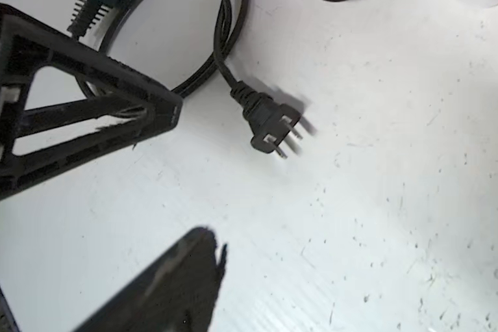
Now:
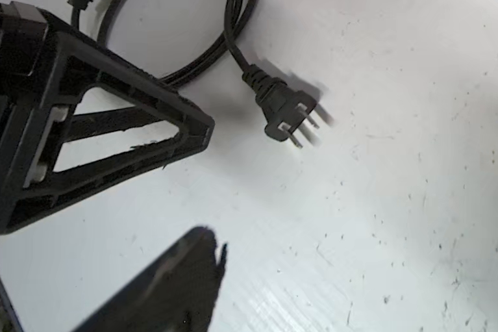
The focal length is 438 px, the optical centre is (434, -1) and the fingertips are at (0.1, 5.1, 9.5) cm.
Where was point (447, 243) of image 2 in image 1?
[423, 243]
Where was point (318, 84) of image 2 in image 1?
[303, 98]
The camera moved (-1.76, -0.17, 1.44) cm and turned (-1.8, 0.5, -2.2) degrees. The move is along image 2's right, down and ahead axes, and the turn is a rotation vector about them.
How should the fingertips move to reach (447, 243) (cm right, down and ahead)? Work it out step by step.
In image 1: (423, 243)
Lens distortion: small
With the camera's turn undone = (423, 243) rotated by (1.8, -0.5, 2.2) degrees = (410, 225)
Shift in x = 410 − 447 = -37 px
Pixels from centre = 410 − 434 = -24 px
Depth = (focal length × move right − pixels from centre × move ahead) ÷ shift = (438 × (-1.76) − (-24) × 1.44) ÷ (-37) = (-770.88 − (-34.56)) ÷ (-37) = -736.32 ÷ (-37) = 19.9 cm
Right of the camera ≈ 0.6 cm
Down from the camera ≈ 10.4 cm
Offset = (right, down, depth) − fingertips = (0.6, 10.4, 19.9) − (0.1, 5.1, 9.5) = (0.5, 5.3, 10.4) cm
Would the fingertips close on that exact spot? no
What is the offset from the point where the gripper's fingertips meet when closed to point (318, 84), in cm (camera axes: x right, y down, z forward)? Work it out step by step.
In image 1: (303, 98)
Lens distortion: small
With the camera's turn undone = (303, 98) rotated by (1.8, -0.5, 2.2) degrees = (296, 79)
Shift in x = 296 − 318 = -22 px
Pixels from centre = 296 − 434 = -138 px
Depth = (focal length × move right − pixels from centre × move ahead) ÷ shift = (438 × (-1.76) − (-138) × 1.44) ÷ (-22) = (-770.88 − (-198.72)) ÷ (-22) = -572.16 ÷ (-22) = 26.0 cm
Right of the camera ≈ -6.9 cm
Down from the camera ≈ 4.7 cm
Offset = (right, down, depth) − fingertips = (-6.9, 4.7, 26.0) − (0.1, 5.1, 9.5) = (-7.0, -0.4, 16.5) cm
Would the fingertips close on that exact spot? no
